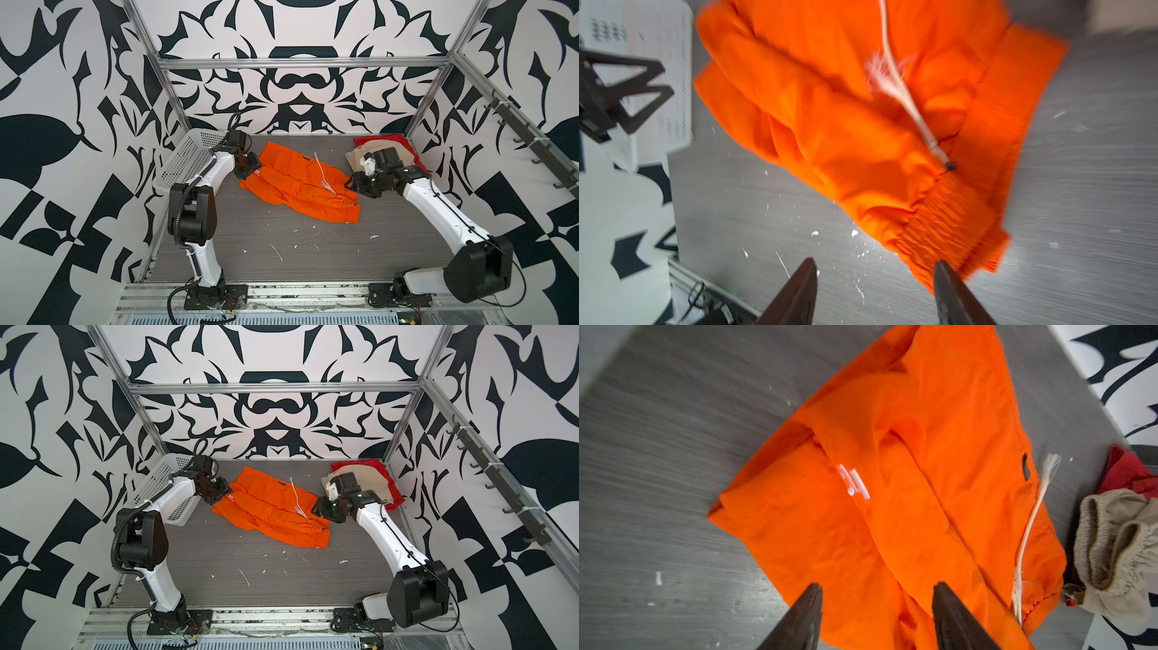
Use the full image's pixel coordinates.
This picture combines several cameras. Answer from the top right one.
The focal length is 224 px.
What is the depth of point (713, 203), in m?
0.482
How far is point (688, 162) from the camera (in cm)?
52.1
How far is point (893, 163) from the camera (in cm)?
20.7
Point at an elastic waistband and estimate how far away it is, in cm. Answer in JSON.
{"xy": [947, 218], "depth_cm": 16.8}
